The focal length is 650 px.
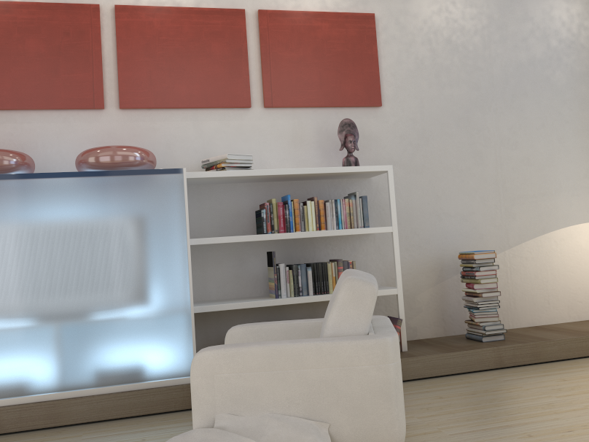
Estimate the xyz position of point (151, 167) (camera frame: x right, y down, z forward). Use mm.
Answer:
(-983, -370, 4448)

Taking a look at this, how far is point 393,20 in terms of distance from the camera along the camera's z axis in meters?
5.47

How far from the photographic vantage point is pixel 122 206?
4139 millimetres

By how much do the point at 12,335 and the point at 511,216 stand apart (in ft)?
13.3

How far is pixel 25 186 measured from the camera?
3995 mm

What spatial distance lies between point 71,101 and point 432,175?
296cm

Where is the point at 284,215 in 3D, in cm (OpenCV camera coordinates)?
(-7, -4, 471)

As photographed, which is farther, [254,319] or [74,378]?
[254,319]

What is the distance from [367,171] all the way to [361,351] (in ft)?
7.45

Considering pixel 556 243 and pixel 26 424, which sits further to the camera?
pixel 556 243

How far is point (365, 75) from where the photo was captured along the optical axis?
5333 mm

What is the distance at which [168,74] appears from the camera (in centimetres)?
491

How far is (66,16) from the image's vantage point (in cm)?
473

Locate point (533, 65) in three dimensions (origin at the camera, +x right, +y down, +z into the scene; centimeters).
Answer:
(216, -141, 581)

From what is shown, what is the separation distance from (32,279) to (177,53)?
6.66ft

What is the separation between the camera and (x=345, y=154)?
17.3 feet

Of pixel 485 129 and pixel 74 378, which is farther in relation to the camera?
pixel 485 129

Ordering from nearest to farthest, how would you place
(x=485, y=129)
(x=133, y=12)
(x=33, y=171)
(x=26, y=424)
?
(x=26, y=424) < (x=33, y=171) < (x=133, y=12) < (x=485, y=129)

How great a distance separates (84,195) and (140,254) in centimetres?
51

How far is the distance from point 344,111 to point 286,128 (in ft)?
1.73

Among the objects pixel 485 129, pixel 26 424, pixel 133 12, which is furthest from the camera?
pixel 485 129

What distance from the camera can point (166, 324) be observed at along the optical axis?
4173 mm

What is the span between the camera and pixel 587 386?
408 cm
